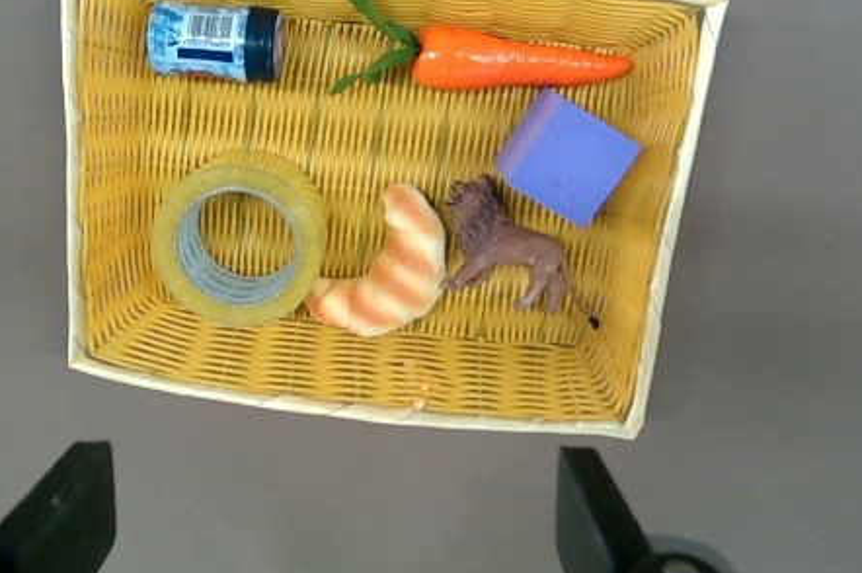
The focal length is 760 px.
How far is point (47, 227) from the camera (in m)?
0.552
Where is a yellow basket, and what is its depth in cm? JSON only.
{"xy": [480, 363], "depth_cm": 53.5}
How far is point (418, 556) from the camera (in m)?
0.604
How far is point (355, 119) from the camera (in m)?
0.521
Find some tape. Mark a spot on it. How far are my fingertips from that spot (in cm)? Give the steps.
Where the fingertips would meet: pixel (343, 464), depth ≈ 16.4 cm
Tape: pixel (221, 295), depth ≈ 50.8 cm
Forward = object depth - fingertip depth = 50.8 - 16.4 = 34.4 cm
Right of the fingertips ≈ -10.5 cm
Down from the fingertips ≈ 1.1 cm
Straight-line distance = √(forward² + right² + down²) = √(34.4² + (-10.5)² + 1.1²) = 36.0 cm
